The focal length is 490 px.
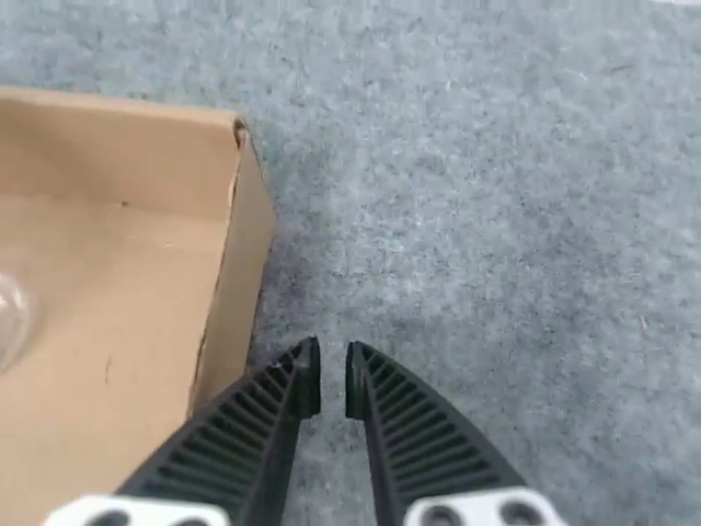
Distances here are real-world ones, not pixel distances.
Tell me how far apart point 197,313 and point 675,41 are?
241mm

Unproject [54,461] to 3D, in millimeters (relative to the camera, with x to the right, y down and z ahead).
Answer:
(-102, 66, 164)

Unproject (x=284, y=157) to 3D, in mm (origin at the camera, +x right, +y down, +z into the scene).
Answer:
(-31, -44, 204)

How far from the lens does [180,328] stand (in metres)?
0.180

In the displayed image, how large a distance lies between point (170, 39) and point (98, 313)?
12.8 cm

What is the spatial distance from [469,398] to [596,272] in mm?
70

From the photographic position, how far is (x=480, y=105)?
21.4 centimetres

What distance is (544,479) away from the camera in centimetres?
16.3

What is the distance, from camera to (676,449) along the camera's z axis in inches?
6.58

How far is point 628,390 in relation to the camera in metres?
0.174

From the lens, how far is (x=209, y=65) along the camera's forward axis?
22.0cm

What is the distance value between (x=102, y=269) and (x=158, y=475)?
12.7 centimetres

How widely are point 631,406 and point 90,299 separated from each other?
19.8cm

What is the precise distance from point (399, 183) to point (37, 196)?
0.144 metres

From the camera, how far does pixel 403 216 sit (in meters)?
0.196

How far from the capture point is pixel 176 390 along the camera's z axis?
0.566 feet

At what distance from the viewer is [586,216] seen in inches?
7.72

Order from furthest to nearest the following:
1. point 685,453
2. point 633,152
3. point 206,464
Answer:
1. point 633,152
2. point 685,453
3. point 206,464

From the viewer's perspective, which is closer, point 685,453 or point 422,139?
point 685,453

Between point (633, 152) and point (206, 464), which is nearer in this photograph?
point (206, 464)

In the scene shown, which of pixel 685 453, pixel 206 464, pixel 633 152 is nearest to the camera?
pixel 206 464

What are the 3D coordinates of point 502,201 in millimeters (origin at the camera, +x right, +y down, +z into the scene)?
(57, -25, 198)

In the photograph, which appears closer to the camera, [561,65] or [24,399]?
[24,399]
